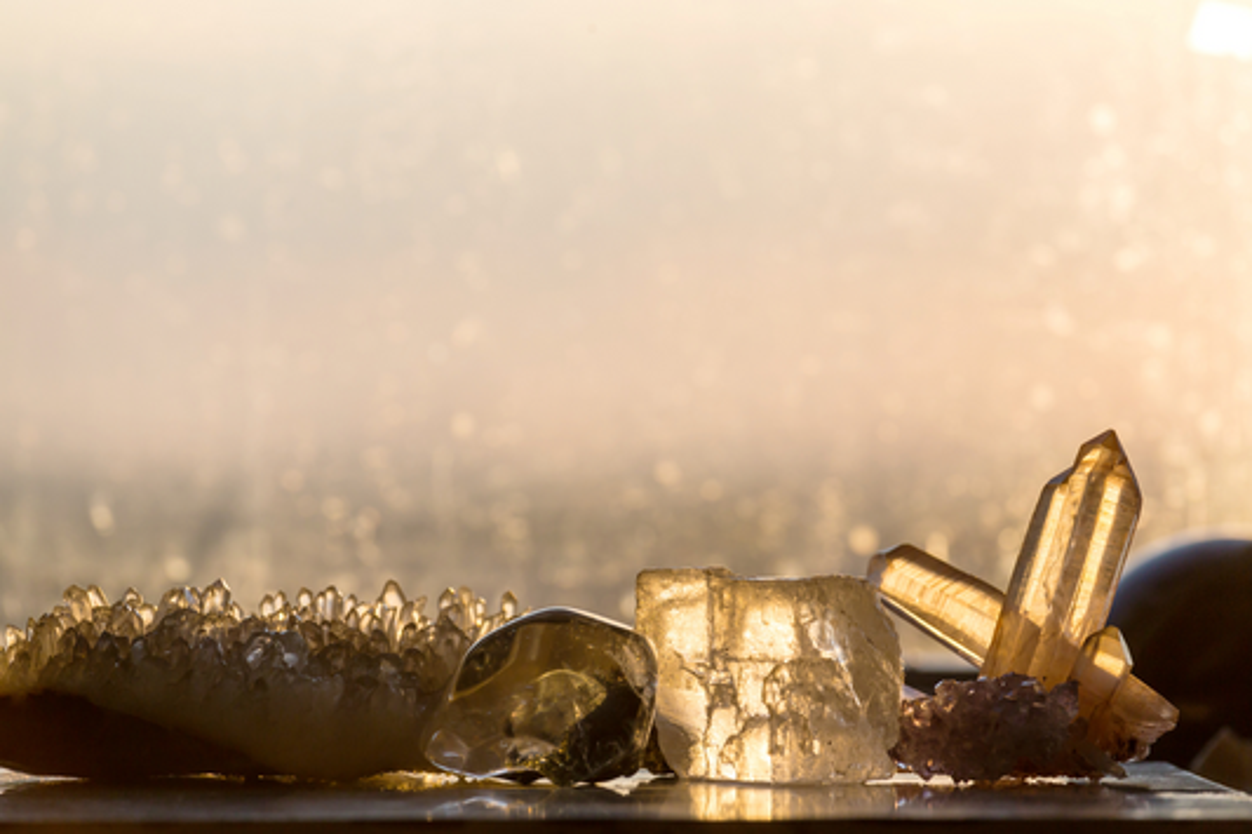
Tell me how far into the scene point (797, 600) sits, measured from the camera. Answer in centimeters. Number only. 34.1
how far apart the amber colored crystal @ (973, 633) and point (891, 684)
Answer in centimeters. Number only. 3.5
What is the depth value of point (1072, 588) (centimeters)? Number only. 34.8
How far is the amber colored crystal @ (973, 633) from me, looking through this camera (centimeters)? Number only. 36.6
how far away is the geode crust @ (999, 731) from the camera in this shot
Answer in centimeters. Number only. 33.0
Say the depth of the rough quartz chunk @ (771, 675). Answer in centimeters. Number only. 33.7
